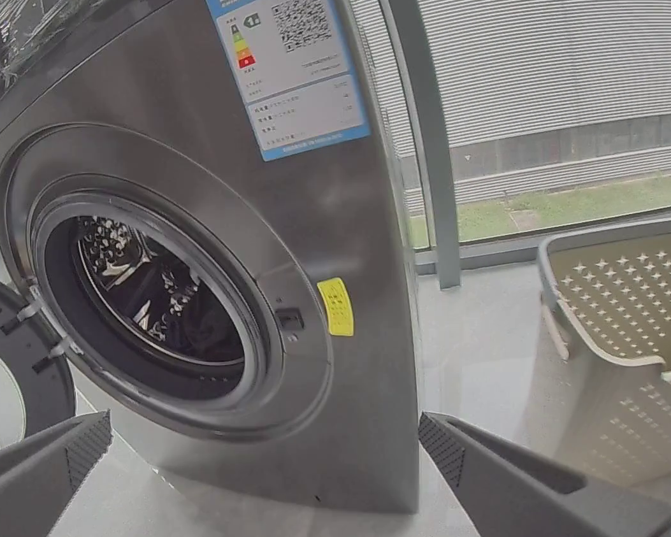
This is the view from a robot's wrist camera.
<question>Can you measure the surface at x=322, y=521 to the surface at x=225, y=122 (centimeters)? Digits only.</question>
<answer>62.7</answer>
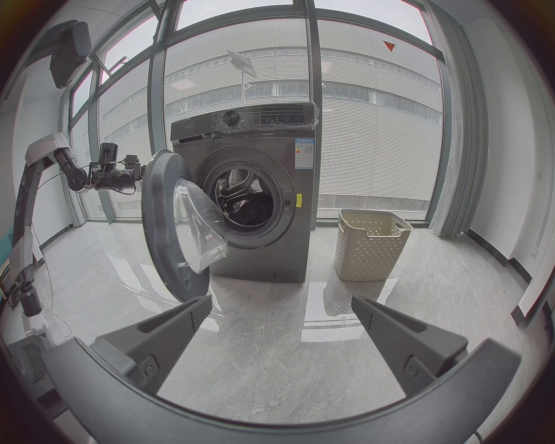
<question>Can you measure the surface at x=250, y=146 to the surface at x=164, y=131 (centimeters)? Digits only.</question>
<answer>136.2</answer>
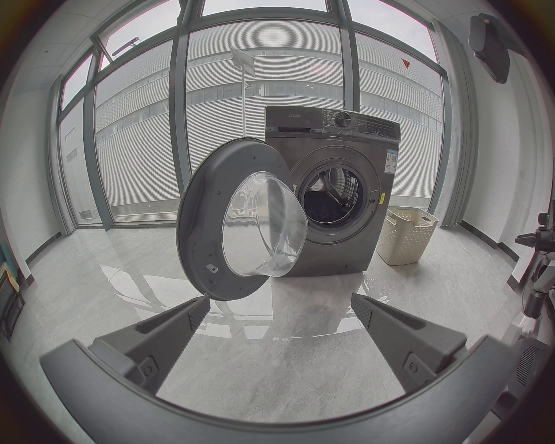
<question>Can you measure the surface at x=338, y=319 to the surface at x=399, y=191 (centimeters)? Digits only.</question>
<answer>154.8</answer>
